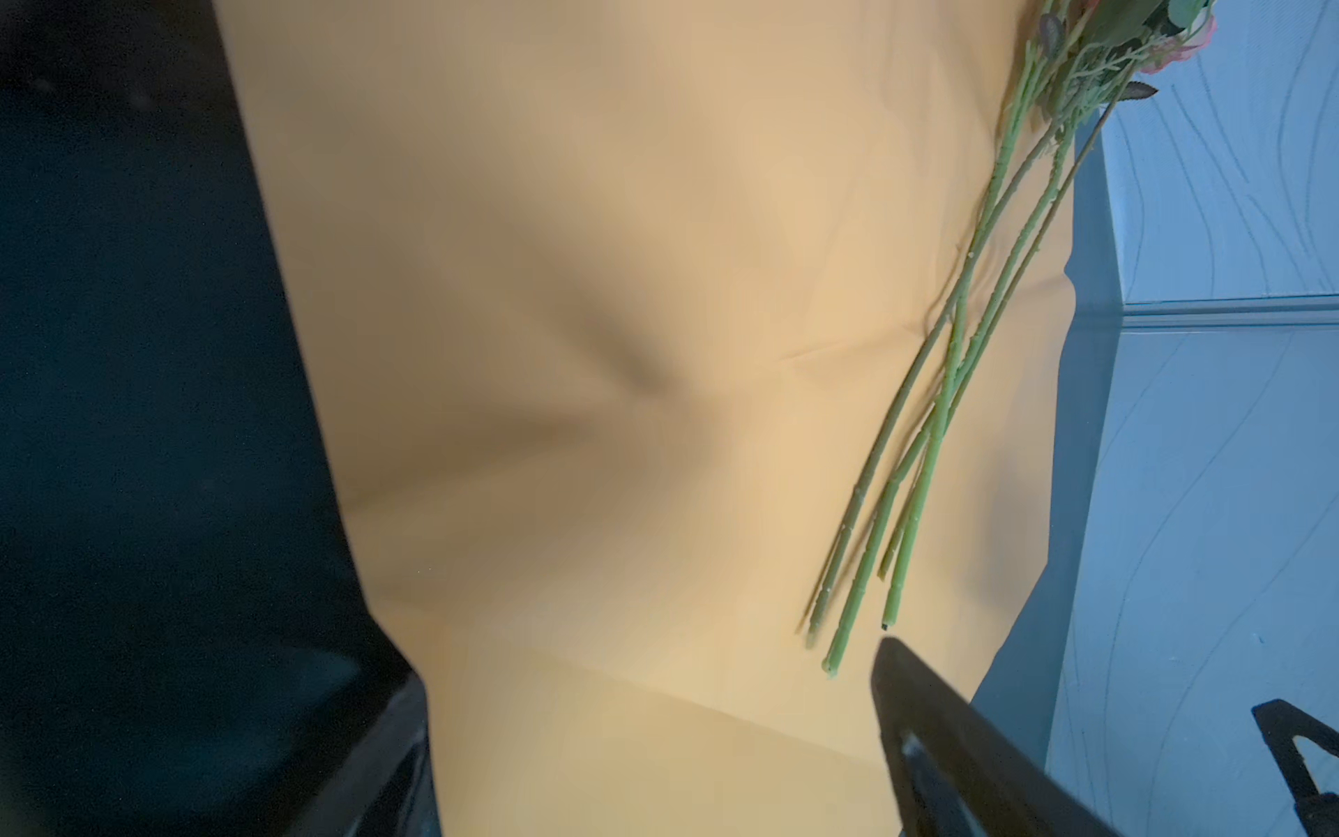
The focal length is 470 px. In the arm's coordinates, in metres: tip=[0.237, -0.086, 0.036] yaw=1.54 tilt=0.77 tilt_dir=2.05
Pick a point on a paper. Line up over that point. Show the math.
Paper: at (621, 222)
Going straight down, the gripper lands at: (584, 615)
Offset right in the picture ≈ 0.011 m
Offset up in the picture ≈ 0.088 m
Picture right, in the arm's axes = (cos(yaw), sin(yaw)) = (cos(1.54), sin(1.54)) = (0.031, 1.000)
Picture up, in the arm's axes = (-sin(yaw), cos(yaw)) = (-1.000, 0.031)
Move = offset right * picture right + offset up * picture up = 0.011 * (0.031, 1.000) + 0.088 * (-1.000, 0.031) = (-0.088, 0.014) m
Target = tip + move = (0.237, -0.086) + (-0.088, 0.014) = (0.149, -0.072) m
Length of the move = sqrt((-0.088)^2 + 0.014^2) = 0.089 m
Already lined up (within 0.02 m)? 0.089 >= 0.02, so no
